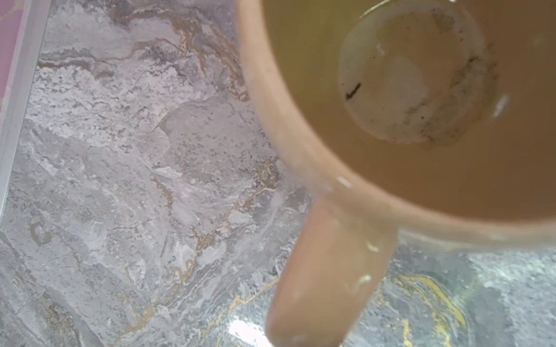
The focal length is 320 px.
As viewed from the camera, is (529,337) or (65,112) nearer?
(529,337)

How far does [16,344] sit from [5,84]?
16.8 cm

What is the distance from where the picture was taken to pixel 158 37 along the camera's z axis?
0.527 feet

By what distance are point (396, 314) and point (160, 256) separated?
11.9 centimetres

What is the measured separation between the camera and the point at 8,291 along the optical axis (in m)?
0.185

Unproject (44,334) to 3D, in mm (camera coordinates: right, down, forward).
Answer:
(-136, 88, 182)

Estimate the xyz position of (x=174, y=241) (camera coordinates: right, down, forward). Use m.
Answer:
(-0.054, 0.033, 0.165)

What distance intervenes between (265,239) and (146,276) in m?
0.069

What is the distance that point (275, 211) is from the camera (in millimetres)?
155

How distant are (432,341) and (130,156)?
0.168m

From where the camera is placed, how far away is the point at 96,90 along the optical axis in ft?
0.552

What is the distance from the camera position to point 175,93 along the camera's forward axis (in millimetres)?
160

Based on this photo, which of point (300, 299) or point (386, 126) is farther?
point (386, 126)

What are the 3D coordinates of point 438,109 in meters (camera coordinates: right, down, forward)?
(0.064, -0.024, 0.130)

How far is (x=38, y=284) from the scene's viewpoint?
18.1 cm

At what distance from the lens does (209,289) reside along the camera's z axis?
0.163 m

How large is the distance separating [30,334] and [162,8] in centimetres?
18.8

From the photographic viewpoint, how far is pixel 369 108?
0.135 meters

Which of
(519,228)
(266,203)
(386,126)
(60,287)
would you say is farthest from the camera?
(60,287)

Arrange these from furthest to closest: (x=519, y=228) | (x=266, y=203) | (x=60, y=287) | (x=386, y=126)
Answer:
(x=60, y=287), (x=266, y=203), (x=386, y=126), (x=519, y=228)

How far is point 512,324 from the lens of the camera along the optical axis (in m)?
0.139

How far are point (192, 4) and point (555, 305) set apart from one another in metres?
0.203
